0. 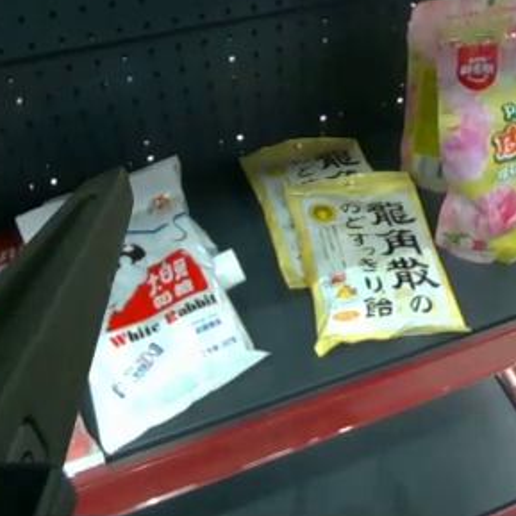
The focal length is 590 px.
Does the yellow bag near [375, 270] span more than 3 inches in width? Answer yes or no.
Yes

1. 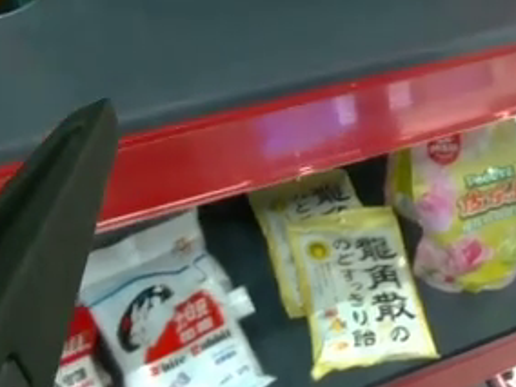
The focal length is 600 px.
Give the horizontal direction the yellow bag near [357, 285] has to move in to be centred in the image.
left

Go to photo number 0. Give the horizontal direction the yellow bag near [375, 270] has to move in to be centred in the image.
left

